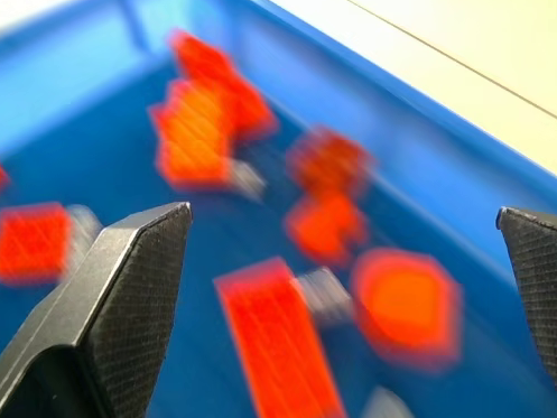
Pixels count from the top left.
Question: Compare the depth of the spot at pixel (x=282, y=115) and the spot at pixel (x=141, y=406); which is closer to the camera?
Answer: the spot at pixel (x=141, y=406)

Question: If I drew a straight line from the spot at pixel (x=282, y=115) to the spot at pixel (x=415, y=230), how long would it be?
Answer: 9.7 cm

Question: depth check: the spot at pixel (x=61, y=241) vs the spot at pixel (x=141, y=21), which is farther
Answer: the spot at pixel (x=141, y=21)

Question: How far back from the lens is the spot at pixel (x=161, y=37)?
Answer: 28.0 cm

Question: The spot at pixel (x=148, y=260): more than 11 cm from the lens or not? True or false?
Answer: false

